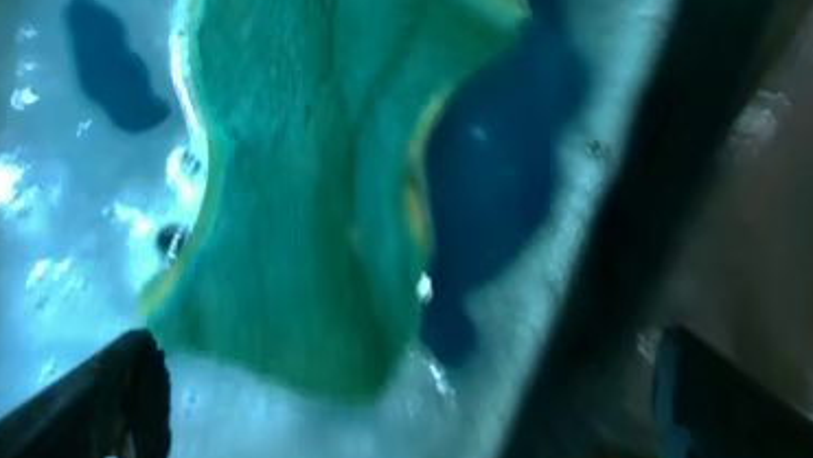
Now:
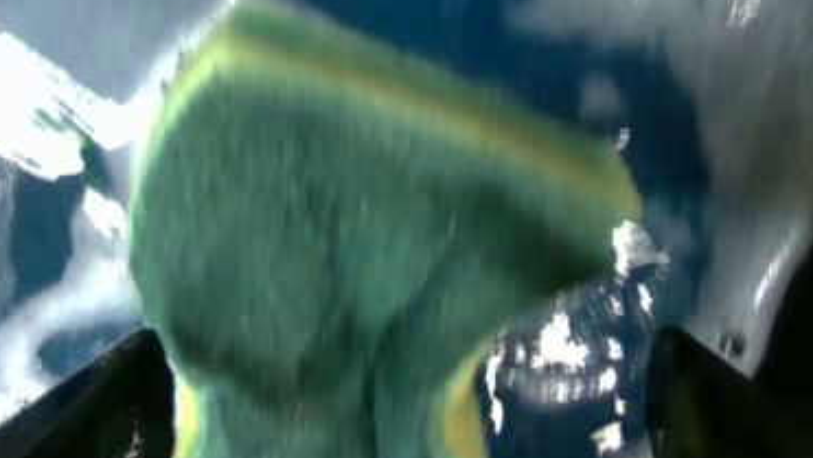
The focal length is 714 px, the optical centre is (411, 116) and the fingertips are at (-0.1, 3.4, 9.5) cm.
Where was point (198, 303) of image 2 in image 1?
[243, 57]
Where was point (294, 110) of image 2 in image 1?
out of view
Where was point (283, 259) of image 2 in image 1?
[301, 27]
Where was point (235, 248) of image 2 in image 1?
[271, 17]
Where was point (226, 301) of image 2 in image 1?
[263, 55]
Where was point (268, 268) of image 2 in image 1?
[291, 32]
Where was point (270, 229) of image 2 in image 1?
[294, 4]
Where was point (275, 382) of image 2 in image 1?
[288, 124]
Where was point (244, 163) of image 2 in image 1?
out of view
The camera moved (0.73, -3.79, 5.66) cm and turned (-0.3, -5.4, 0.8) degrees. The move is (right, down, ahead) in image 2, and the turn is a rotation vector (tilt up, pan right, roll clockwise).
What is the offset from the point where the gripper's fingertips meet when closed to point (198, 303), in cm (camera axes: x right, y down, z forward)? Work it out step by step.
Match in image 1: (243, 57)
Lens distortion: small
With the camera's turn undone = (243, 57) rotated by (0.3, 5.4, -0.8) degrees = (312, 56)
Disparity in y = 56 - 303 = -247 px
Pixels from centre = 56 - 116 = -60 px
Depth = (focal length * move down - pixels from centre * move ahead) / disparity = (714 * (-3.79) - (-60) * 5.66) / (-247) = (-2706.06 - (-339.6)) / (-247) = -2366.46 / (-247) = 9.6 cm
Right of the camera = (x - centre x) * depth / focal length = (198 - 411) * 9.6 / 714 = -2.9 cm
Down from the camera = (y - centre y) * depth / focal length = (303 - 116) * 9.6 / 714 = 2.5 cm
From the fingertips = (right, down, depth) - fingertips = (-2.9, 2.5, 9.6) - (-0.1, 3.4, 9.5) = (-2.8, -0.9, 0.1) cm
Is that point where the fingertips would close? maybe
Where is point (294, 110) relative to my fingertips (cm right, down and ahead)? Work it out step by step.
Match in image 1: out of view, so can't triangulate
Depth by eye ≈ 9.3 cm
Right of the camera = (x - centre x) * depth / focal length = (294 - 411) * 9.3 / 714 = -1.5 cm
Down from the camera = (y - centre y) * depth / focal length = (110 - 116) * 9.3 / 714 = -0.1 cm
From the fingertips = (right, down, depth) - fingertips = (-1.5, -0.1, 9.3) - (-0.1, 3.4, 9.5) = (-1.4, -3.5, -0.2) cm
Is that point where the fingertips would close? no
